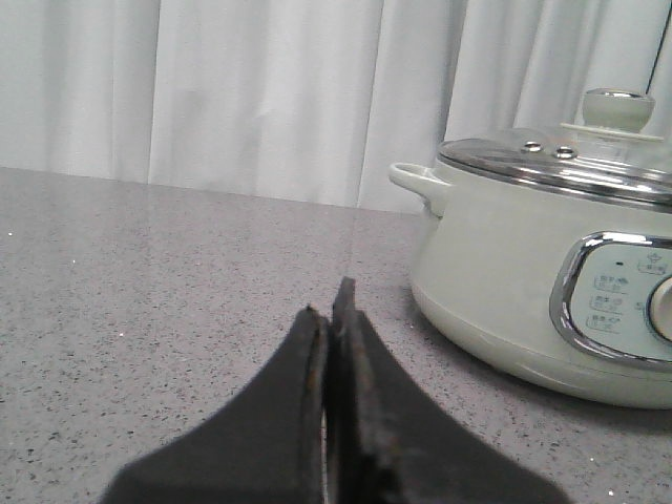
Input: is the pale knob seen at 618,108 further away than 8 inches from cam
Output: yes
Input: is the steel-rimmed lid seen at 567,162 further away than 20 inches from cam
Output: no
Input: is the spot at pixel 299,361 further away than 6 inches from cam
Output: no
